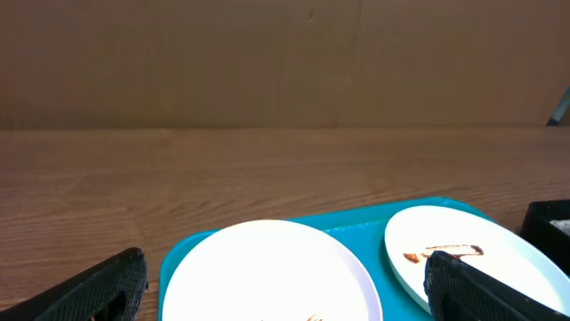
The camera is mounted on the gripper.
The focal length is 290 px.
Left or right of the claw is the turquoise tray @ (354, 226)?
right
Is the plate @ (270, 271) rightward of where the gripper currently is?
nope
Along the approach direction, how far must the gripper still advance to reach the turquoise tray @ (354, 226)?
roughly 22.6 centimeters
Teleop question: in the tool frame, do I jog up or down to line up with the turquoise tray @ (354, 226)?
down
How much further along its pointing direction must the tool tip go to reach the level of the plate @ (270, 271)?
roughly 14.4 centimeters
